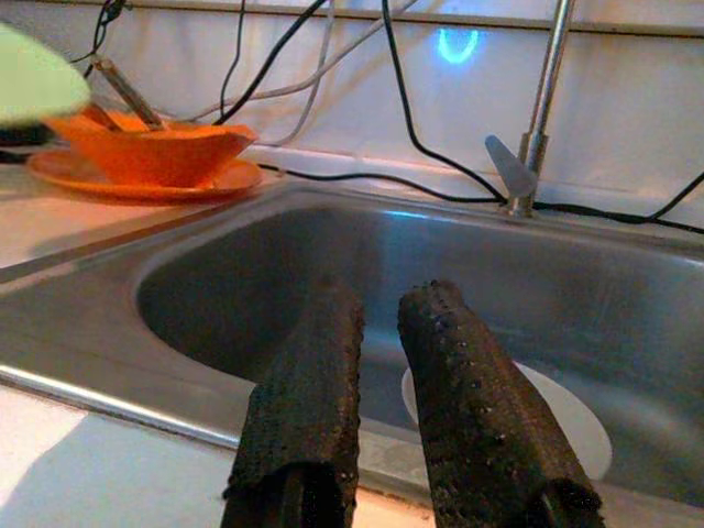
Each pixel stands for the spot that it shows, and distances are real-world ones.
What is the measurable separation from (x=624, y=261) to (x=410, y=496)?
1.302 ft

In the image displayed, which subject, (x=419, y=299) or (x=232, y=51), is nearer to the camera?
(x=419, y=299)

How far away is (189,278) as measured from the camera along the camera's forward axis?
0.293 metres

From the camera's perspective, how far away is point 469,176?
51.1 centimetres

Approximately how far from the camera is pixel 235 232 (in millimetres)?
354

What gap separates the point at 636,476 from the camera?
374 mm

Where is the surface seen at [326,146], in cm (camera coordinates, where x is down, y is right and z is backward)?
(-14.3, -3.5, -56.9)

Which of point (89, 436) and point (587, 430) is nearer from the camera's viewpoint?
point (89, 436)

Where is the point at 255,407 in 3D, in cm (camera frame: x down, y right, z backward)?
(2.3, -1.5, -6.7)

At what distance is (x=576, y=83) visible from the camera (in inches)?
18.70

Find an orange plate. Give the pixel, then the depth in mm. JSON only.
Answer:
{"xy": [133, 177], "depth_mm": 368}

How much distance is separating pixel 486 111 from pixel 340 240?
0.225 m

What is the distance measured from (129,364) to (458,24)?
48.0cm

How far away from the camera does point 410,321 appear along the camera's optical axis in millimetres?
95

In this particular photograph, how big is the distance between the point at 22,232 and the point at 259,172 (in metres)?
0.251

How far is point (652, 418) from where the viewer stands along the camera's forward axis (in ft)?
1.346

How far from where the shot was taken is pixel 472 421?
2.57 inches

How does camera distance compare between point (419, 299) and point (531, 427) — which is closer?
point (531, 427)
